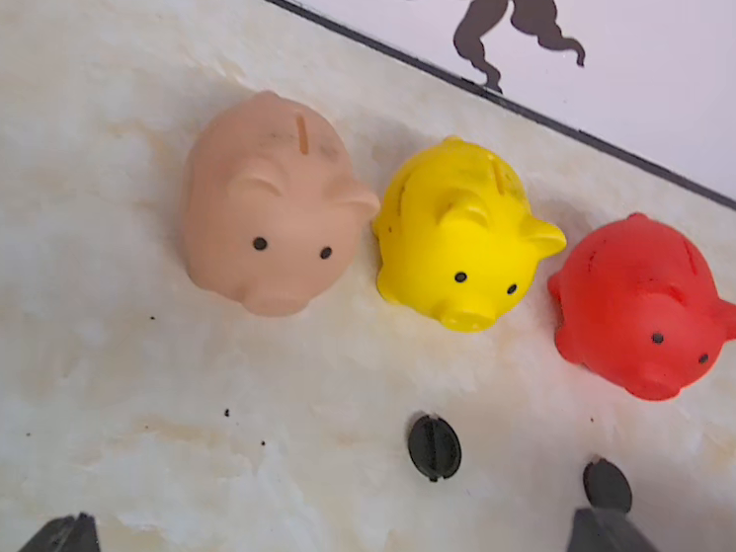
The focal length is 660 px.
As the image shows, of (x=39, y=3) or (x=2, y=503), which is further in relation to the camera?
(x=39, y=3)

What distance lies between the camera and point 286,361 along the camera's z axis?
41.0 cm

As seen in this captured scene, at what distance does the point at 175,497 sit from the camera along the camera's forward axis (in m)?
0.347

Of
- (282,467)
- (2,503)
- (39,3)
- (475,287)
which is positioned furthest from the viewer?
(39,3)

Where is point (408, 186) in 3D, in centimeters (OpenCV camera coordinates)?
(2.5, -5.7, 42.9)

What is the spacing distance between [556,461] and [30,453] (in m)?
0.326

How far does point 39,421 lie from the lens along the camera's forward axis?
1.088 ft

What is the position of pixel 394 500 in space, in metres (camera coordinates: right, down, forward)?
(0.014, 0.118, 0.404)

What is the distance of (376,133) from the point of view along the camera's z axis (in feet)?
1.772

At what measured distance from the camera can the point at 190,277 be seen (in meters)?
0.404

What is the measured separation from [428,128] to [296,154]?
0.825ft

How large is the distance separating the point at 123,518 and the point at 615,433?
0.346 m

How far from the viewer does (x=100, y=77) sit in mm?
439

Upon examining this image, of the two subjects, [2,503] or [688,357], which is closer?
[2,503]

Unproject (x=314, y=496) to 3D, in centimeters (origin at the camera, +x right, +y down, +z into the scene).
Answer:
(-3.1, 11.1, 38.2)

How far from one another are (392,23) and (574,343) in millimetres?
324

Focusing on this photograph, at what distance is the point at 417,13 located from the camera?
0.615 metres

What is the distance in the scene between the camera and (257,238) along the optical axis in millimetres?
338

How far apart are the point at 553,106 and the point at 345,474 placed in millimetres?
464

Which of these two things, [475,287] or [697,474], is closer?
[475,287]

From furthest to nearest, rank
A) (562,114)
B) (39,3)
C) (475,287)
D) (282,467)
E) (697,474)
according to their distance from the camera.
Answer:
(562,114) > (697,474) > (39,3) > (475,287) > (282,467)

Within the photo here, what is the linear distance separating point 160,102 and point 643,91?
49.7 cm

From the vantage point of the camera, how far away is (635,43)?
64.6cm
